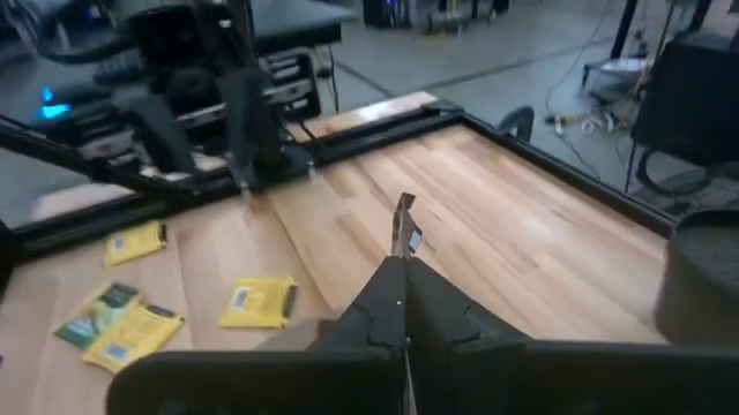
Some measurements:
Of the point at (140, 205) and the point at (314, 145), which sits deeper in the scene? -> the point at (314, 145)
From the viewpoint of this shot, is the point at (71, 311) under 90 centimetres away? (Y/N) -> Y
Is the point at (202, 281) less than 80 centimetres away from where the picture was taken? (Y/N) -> Y
